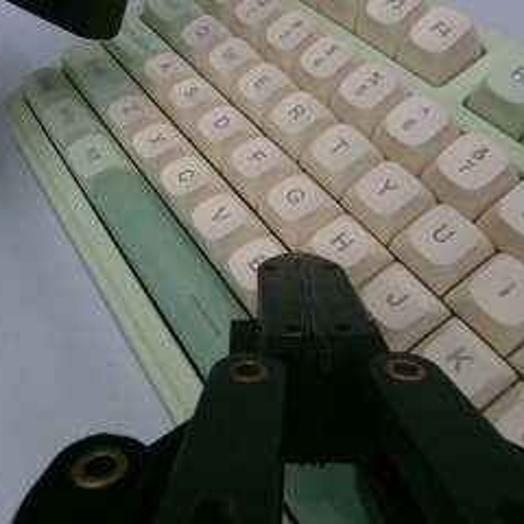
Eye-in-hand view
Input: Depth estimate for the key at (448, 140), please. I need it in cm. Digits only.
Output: 12.2
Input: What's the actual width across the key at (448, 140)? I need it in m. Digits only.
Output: 0.019
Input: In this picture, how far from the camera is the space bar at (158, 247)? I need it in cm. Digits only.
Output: 13.1
